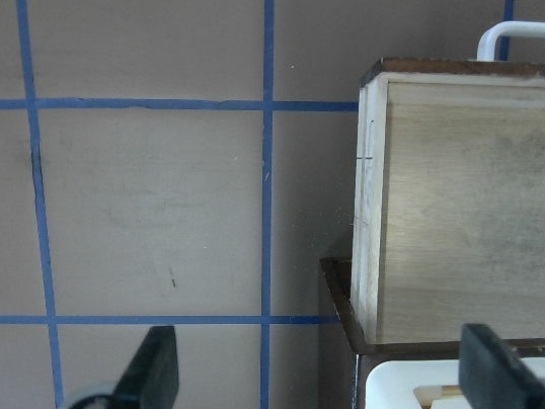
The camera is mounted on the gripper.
In this picture, how far from the camera is the spot at [342, 318]? Answer in a sentence. I'd say 37.5 cm.
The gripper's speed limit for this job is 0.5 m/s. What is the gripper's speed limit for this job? 0.5 m/s
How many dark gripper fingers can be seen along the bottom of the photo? Two dark gripper fingers can be seen along the bottom.
Assess if the spot at [417, 103] is at a larger distance from the camera than the spot at [182, 221]. No.
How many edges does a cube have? Twelve edges
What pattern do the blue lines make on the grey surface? The blue lines cross each other to make a grid of rectangles.
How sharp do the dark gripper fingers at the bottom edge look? The gripper fingers look blurry and out of focus.
